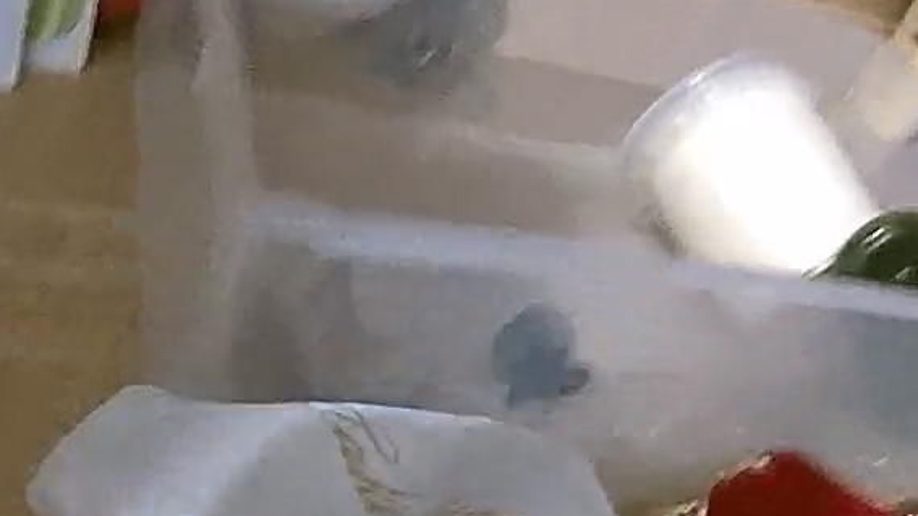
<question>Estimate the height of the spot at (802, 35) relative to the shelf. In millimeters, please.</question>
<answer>about 64mm</answer>
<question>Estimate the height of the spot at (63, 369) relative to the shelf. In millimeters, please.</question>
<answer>about 0mm</answer>
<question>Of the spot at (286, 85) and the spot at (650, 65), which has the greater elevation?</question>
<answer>the spot at (650, 65)</answer>
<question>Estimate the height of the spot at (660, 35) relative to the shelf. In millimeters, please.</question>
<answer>about 48mm</answer>
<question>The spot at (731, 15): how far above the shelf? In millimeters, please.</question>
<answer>about 63mm</answer>
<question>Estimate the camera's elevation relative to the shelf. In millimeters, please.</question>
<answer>about 155mm</answer>
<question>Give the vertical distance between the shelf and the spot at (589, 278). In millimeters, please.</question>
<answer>about 72mm</answer>
